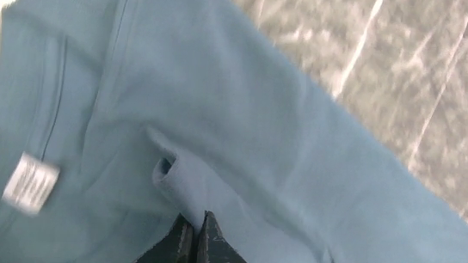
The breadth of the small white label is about 2 cm.
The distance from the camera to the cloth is 20 cm.
